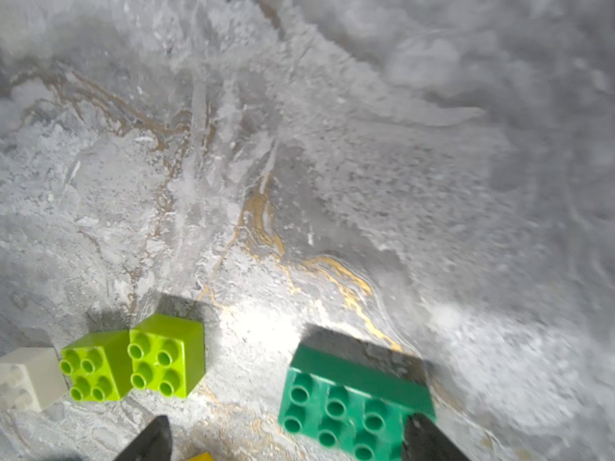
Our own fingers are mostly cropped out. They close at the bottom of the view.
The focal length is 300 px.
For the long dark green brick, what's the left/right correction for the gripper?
right: 0.024 metres
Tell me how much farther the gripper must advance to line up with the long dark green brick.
roughly 0.026 metres
